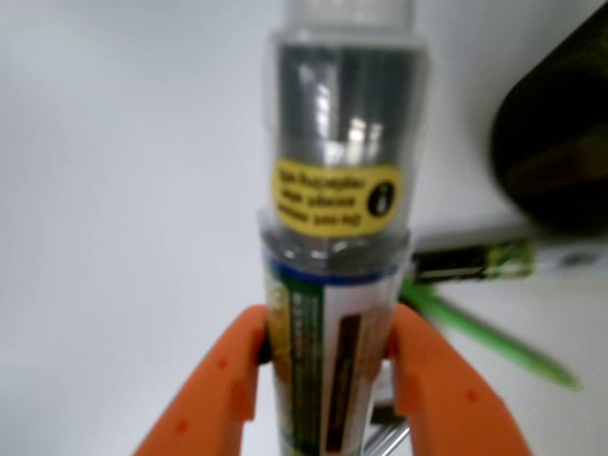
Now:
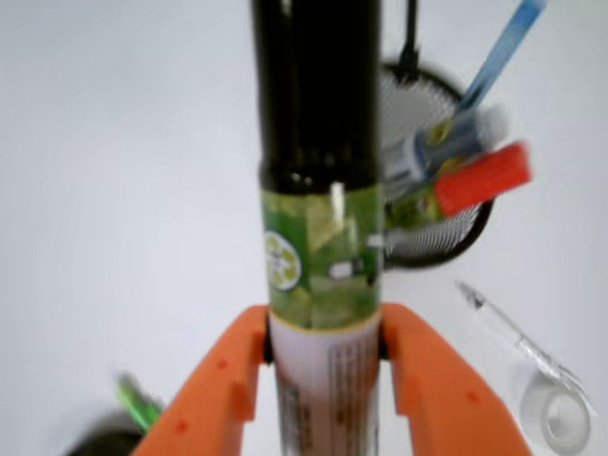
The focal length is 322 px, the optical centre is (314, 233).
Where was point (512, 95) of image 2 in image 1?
out of view
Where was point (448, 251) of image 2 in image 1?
moved
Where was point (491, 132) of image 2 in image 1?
moved
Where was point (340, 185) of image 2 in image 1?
moved
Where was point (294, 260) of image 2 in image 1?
moved
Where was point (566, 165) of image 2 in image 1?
out of view
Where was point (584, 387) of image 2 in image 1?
out of view
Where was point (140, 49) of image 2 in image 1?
out of view
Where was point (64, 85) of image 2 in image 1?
[217, 39]
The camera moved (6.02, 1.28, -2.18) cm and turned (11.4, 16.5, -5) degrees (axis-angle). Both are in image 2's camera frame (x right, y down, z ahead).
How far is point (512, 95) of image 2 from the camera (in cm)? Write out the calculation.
In image 1: out of view, so can't triangulate
Depth ≈ 29.2 cm
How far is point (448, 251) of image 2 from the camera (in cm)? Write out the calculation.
In image 1: it moved, so can't triangulate
Depth ≈ 13.7 cm
